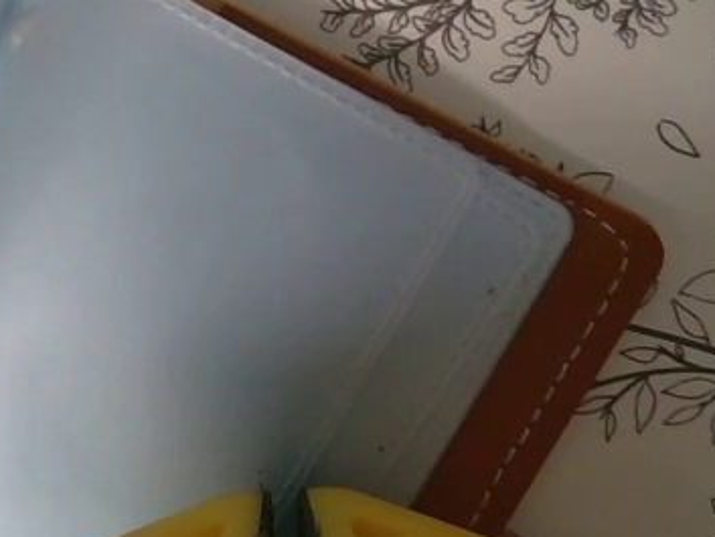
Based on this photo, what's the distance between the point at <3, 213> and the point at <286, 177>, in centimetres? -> 3.5 cm
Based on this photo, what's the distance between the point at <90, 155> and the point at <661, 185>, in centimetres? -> 6.6 cm
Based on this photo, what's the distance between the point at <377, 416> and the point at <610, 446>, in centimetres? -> 2.9 cm
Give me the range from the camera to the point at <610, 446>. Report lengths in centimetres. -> 10.0 cm
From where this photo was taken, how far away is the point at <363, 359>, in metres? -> 0.092 m
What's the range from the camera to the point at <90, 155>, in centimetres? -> 8.9 cm
